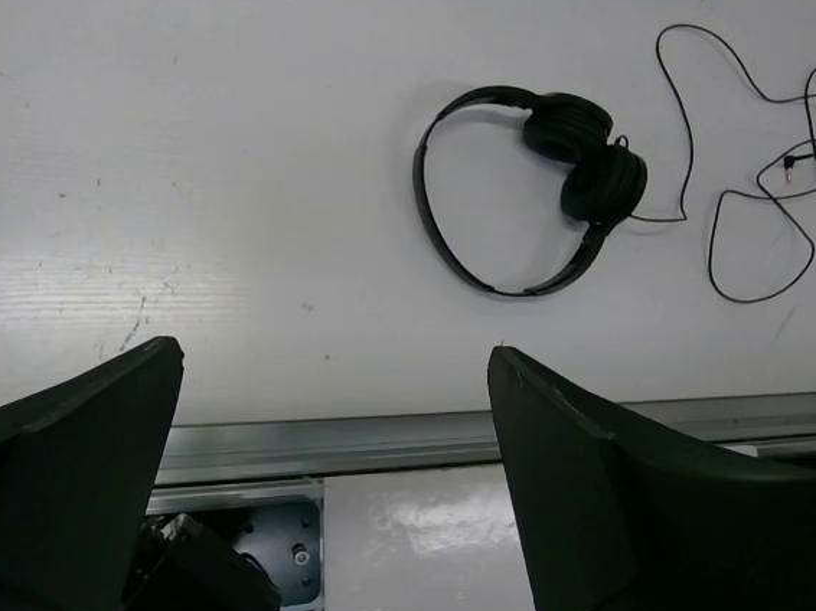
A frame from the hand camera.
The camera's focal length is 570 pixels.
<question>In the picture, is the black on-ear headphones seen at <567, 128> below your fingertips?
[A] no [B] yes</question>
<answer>A</answer>
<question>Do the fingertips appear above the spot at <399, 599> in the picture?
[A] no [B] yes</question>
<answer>B</answer>
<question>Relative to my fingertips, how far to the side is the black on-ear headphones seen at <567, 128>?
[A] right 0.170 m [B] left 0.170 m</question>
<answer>A</answer>
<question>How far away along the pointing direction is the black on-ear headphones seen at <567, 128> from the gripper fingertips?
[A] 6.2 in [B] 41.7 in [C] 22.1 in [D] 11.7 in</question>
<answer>D</answer>
